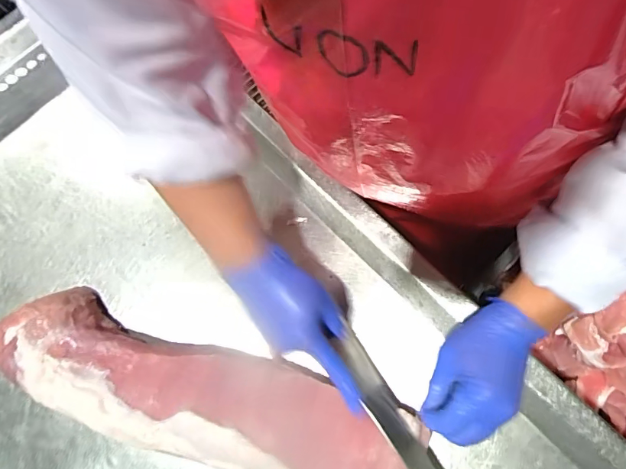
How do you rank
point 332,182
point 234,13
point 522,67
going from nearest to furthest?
point 522,67 < point 234,13 < point 332,182

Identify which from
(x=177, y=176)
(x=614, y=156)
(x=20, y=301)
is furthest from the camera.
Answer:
(x=20, y=301)

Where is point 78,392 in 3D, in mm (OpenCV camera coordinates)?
(-231, 161, 480)

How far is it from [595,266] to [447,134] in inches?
6.83

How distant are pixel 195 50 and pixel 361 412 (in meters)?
0.359

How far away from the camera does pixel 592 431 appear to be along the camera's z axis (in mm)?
391

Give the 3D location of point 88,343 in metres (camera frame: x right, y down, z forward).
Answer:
(-0.229, 0.115, 0.495)

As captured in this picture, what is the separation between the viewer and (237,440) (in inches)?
16.75

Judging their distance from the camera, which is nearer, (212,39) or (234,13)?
(234,13)

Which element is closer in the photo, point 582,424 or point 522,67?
point 522,67

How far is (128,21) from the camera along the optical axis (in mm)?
324

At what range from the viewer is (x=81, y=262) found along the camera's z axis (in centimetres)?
58.3

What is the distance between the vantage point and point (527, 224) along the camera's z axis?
0.383 m

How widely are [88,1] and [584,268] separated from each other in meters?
0.407

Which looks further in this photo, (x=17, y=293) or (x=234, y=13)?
(x=17, y=293)

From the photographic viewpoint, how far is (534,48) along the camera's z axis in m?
0.188

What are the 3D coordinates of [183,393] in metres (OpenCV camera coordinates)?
(-0.123, 0.158, 0.450)

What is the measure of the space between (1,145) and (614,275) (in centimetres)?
76.1

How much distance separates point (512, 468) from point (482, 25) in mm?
435

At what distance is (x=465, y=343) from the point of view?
373mm

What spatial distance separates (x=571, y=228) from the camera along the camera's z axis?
32.6cm

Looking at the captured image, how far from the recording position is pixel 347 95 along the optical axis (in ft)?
0.890

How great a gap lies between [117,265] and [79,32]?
0.322 metres
